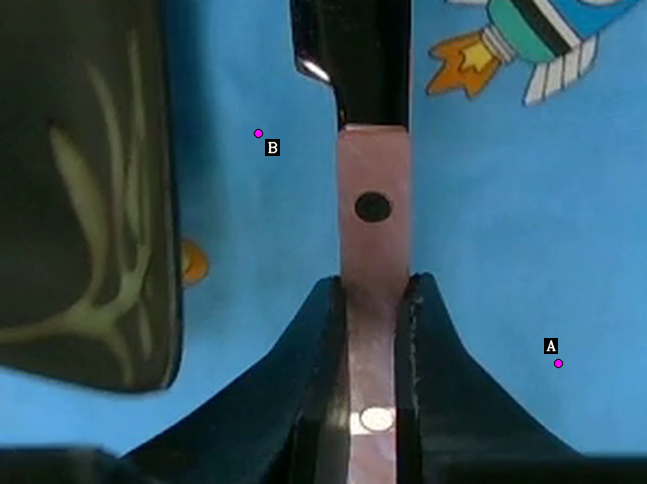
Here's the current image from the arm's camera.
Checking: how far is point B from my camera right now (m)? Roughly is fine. 0.18 meters
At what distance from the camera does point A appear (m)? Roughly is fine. 0.19 meters
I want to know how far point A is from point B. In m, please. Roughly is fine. 0.08 meters
